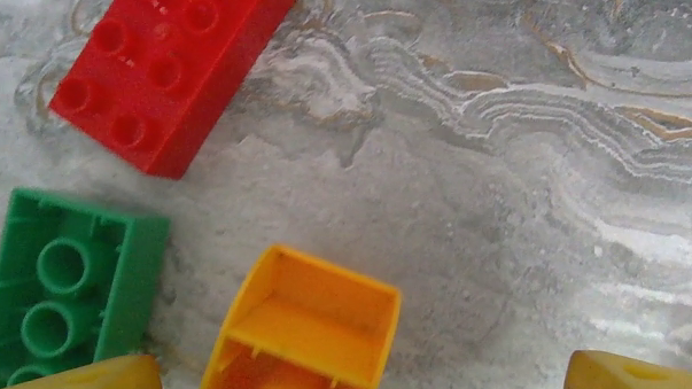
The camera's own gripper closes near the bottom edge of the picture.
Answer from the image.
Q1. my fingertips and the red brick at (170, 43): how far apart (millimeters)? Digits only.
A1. 90

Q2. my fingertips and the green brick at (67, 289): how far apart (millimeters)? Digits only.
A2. 73

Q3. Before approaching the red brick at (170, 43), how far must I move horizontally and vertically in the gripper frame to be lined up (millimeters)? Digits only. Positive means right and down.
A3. (-47, -61)

